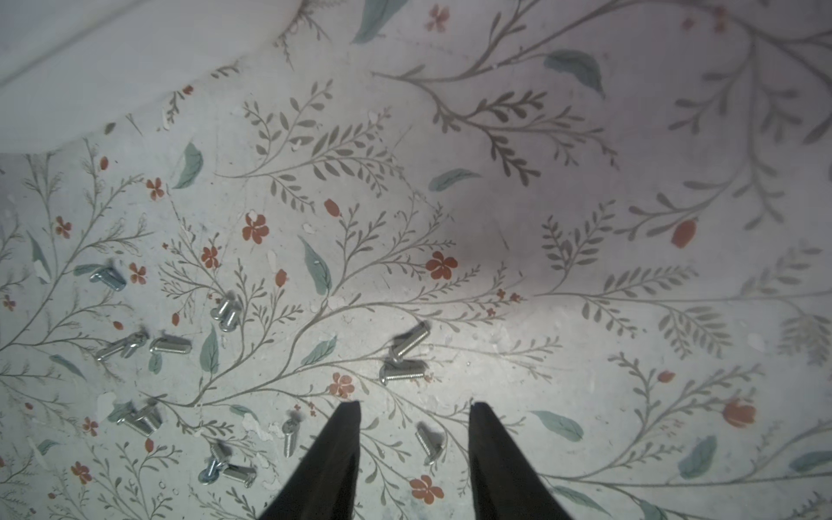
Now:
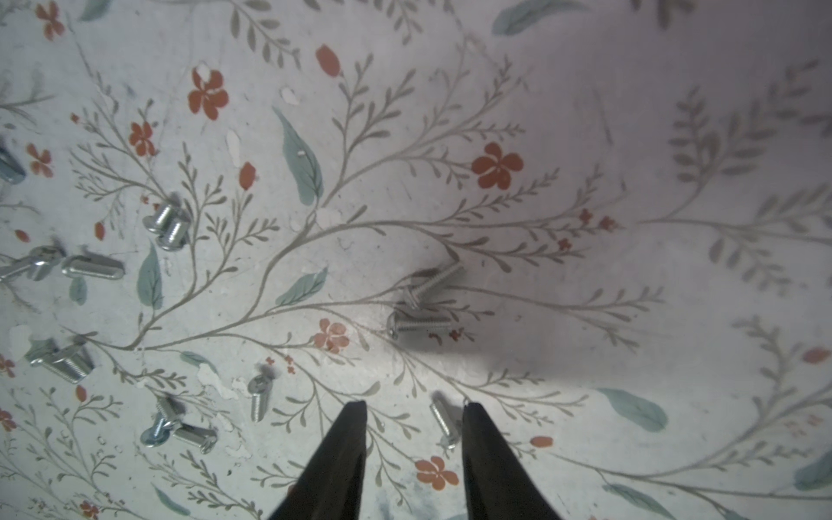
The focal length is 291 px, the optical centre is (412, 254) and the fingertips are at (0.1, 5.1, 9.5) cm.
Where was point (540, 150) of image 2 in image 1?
[466, 254]
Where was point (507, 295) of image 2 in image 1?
[459, 348]
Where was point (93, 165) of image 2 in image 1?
[175, 275]
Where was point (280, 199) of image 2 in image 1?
[303, 292]
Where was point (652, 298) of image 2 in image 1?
[553, 344]
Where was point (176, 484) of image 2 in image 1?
[221, 519]
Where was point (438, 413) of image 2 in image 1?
[422, 439]
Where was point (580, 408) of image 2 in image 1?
[521, 427]
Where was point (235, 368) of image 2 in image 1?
[271, 415]
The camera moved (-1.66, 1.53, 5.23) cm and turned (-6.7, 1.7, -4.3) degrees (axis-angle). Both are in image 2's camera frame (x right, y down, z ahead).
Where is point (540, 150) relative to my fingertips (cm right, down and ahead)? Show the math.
In image 1: (466, 254)
Lens distortion: small
Without the rotation = (466, 254) rotated by (6.7, -1.7, 4.3) degrees = (459, 224)
Disparity in x = 459 - 540 = -81 px
Pixels from centre = 459 - 412 = 47 px
Depth = (focal length * move right - pixels from centre * move ahead) / disparity = (291 * (-1.66) - 47 * 5.23) / (-81) = (-483.06 - 245.81) / (-81) = -728.87 / (-81) = 9.0 cm
Right of the camera: about 4.0 cm
Down from the camera: about -3.0 cm
From the fingertips = (right, down, depth) - fingertips = (4.0, -3.0, 9.0) - (0.1, 5.1, 9.5) = (3.9, -8.1, -0.5) cm
Between the fingers? no
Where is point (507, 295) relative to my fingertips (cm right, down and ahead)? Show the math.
In image 1: (459, 348)
Lens distortion: small
Without the rotation = (459, 348) rotated by (6.7, -1.7, 4.3) degrees = (443, 314)
Disparity in x = 443 - 507 = -64 px
Pixels from centre = 443 - 412 = 31 px
Depth = (focal length * move right - pixels from centre * move ahead) / disparity = (291 * (-1.66) - 31 * 5.23) / (-64) = (-483.06 - 162.13) / (-64) = -645.19 / (-64) = 10.1 cm
Right of the camera = (x - centre x) * depth / focal length = (507 - 412) * 10.1 / 291 = 3.3 cm
Down from the camera = (y - centre y) * depth / focal length = (295 - 254) * 10.1 / 291 = 1.4 cm
From the fingertips = (right, down, depth) - fingertips = (3.3, 1.4, 10.1) - (0.1, 5.1, 9.5) = (3.2, -3.7, 0.6) cm
Between the fingers? no
